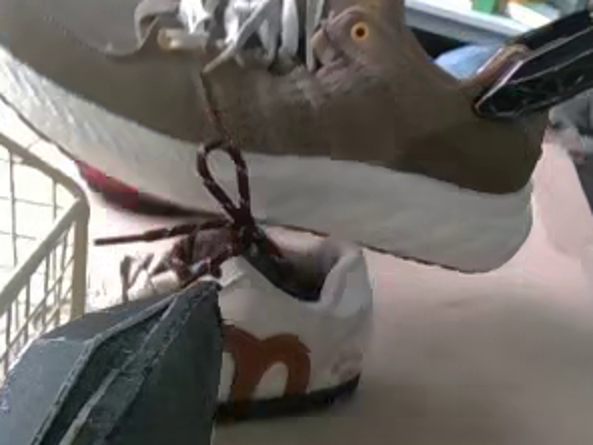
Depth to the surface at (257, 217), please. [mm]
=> 328 mm from the camera.
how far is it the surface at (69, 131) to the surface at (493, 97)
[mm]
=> My estimate is 171 mm.
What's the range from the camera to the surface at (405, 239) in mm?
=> Somewhere near 343 mm.
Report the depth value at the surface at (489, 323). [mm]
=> 393 mm.
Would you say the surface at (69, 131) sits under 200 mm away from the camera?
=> no
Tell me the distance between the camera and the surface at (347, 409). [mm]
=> The depth is 323 mm.
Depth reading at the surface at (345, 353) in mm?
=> Depth: 308 mm.
